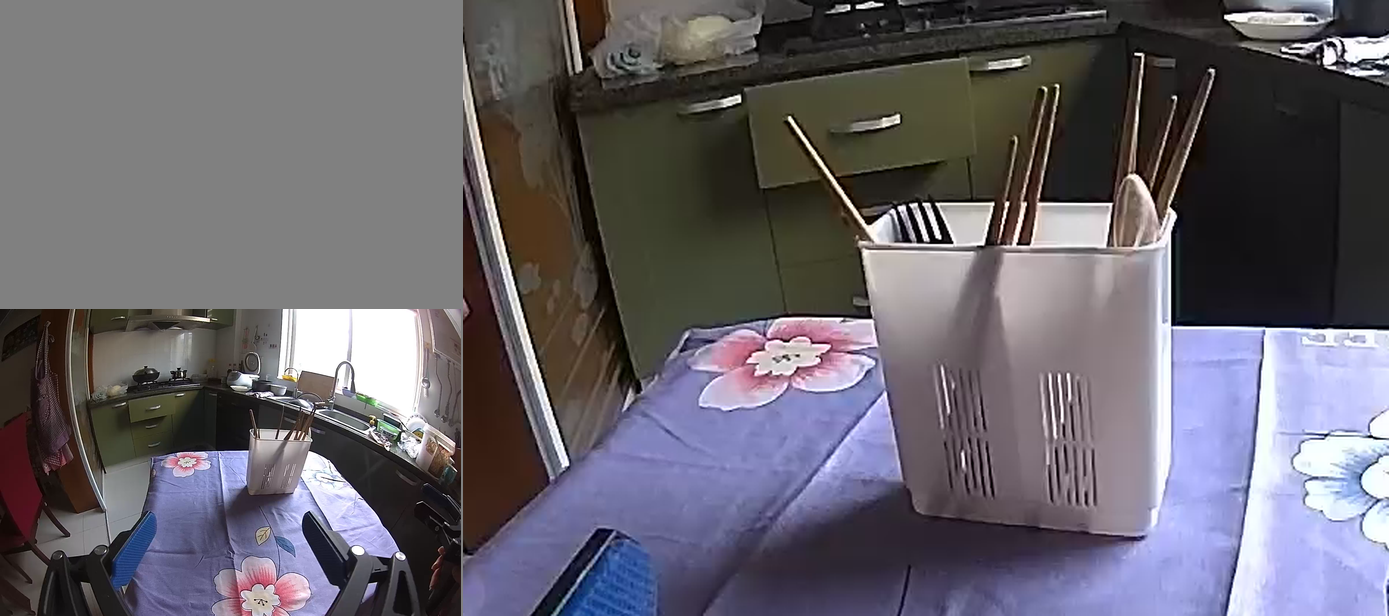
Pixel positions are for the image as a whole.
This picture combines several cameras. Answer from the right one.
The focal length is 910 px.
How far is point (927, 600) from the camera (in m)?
0.42
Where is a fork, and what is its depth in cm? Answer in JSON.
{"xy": [924, 218], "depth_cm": 46.9}
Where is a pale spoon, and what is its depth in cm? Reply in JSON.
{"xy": [1133, 208], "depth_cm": 39.9}
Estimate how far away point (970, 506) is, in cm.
47.6
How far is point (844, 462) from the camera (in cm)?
54.6
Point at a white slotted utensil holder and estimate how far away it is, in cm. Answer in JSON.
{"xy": [1027, 362], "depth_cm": 42.6}
